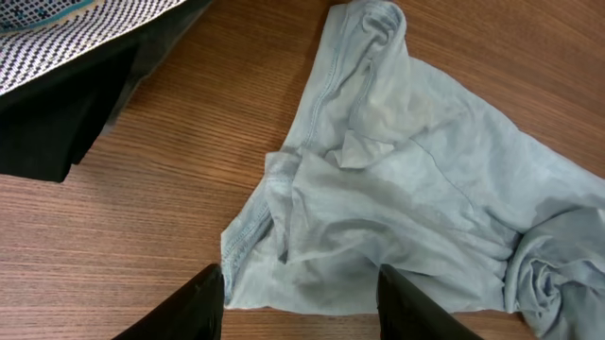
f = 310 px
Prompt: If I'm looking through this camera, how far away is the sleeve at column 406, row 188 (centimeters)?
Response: 25.3 cm.

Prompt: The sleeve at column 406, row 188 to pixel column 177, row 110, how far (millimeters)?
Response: 183 mm.

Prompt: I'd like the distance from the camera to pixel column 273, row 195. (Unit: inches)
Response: 8.1 in.

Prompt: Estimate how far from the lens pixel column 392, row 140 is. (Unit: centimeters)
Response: 24.0 cm.

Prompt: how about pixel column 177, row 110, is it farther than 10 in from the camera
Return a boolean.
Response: False

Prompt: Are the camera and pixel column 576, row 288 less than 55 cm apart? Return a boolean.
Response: True

